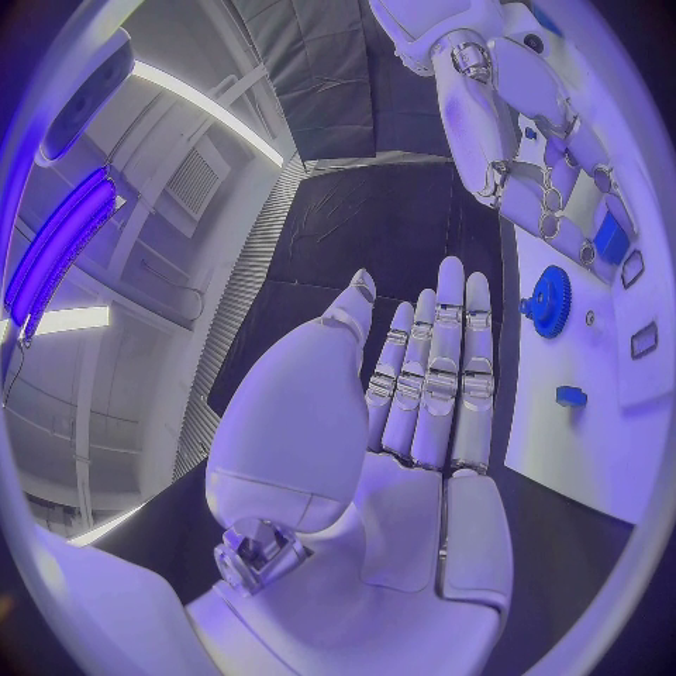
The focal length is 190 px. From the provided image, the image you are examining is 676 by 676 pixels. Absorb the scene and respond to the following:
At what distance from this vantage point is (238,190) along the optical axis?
5.902ft

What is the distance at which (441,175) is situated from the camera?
0.83 m

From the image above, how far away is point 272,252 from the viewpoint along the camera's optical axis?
4.327 ft

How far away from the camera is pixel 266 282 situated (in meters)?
1.19

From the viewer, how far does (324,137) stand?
3.517 ft

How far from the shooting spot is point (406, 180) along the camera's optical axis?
924 millimetres

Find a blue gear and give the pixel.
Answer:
[547,299]

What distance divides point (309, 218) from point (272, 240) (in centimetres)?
38.9

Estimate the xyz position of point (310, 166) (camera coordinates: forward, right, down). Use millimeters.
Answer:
(1384, -262, -1181)

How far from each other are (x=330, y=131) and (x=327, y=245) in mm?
726

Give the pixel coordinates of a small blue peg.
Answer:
(568, 399)

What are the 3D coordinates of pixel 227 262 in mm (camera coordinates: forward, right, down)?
(1658, -1130, -611)

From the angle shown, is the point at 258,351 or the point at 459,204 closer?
the point at 459,204

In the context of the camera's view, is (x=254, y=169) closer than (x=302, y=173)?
No

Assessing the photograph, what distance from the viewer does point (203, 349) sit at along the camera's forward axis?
1.39 metres

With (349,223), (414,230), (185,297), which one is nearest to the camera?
(414,230)

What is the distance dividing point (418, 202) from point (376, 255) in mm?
337

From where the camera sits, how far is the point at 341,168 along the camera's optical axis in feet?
3.93

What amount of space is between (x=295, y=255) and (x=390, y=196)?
0.63 meters
